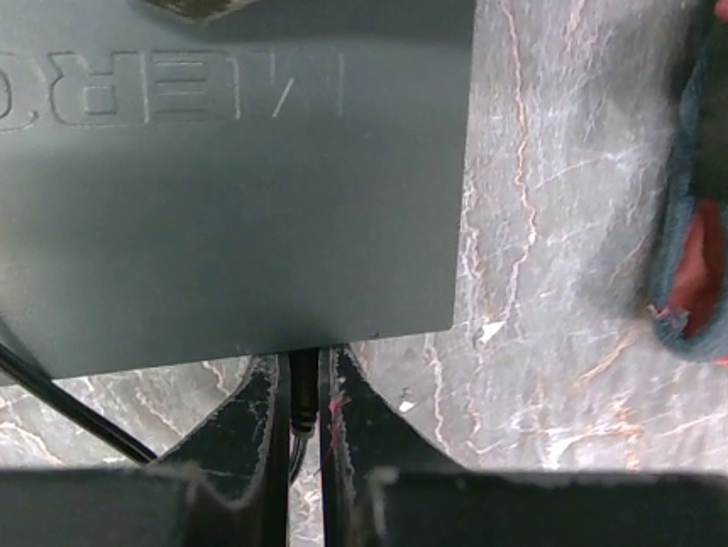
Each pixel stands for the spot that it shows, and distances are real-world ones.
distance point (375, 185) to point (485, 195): 0.05 meters.
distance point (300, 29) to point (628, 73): 0.09 meters.
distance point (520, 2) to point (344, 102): 0.06 meters.
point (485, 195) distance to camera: 0.16 meters.
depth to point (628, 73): 0.16 meters.
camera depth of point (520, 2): 0.14 meters.
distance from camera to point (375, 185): 0.12 meters.
